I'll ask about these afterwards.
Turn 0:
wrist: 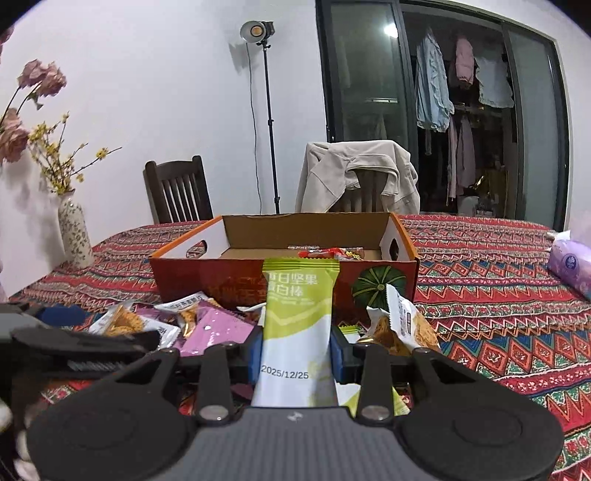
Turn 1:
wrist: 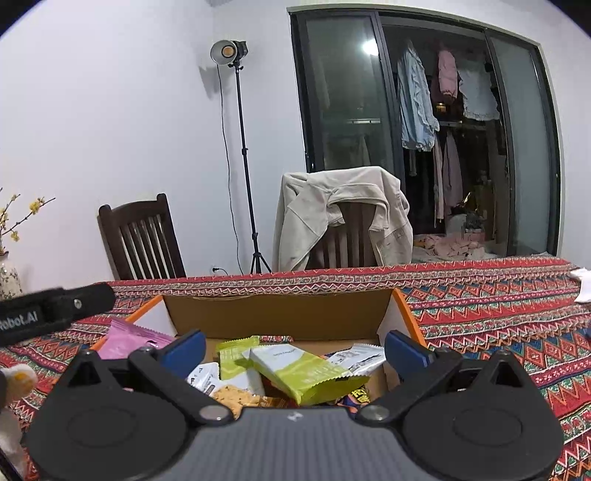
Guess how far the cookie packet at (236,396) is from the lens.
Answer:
19.0cm
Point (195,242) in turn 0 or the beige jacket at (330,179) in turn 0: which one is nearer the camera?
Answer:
point (195,242) in turn 0
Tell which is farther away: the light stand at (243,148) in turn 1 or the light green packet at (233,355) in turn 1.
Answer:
the light stand
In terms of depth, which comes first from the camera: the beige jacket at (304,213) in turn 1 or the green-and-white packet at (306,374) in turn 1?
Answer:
the green-and-white packet
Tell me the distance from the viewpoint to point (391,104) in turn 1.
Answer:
163.1cm
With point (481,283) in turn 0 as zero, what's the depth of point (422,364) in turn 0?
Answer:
-26.2cm
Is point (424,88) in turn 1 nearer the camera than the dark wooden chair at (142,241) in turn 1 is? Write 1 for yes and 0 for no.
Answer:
0
